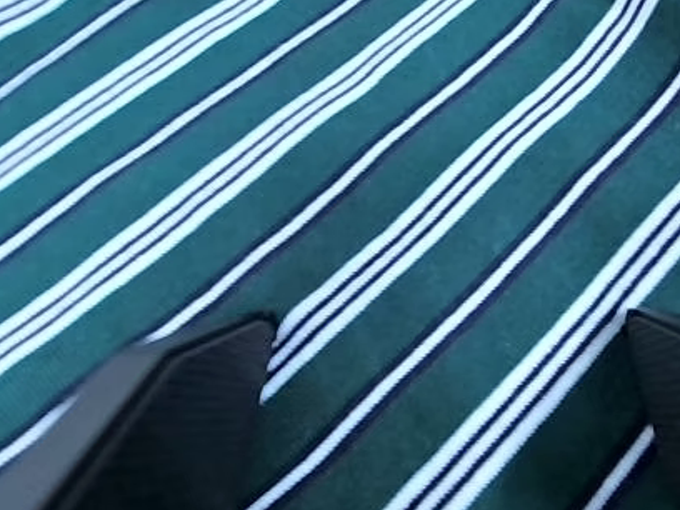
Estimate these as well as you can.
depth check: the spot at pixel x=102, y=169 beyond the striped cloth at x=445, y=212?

yes

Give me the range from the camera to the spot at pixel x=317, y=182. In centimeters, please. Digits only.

12.3

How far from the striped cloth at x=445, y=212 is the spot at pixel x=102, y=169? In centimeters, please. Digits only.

8.5

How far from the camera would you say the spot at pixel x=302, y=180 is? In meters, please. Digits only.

0.123

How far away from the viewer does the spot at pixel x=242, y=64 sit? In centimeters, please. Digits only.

14.5

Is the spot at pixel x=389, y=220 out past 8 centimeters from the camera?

yes

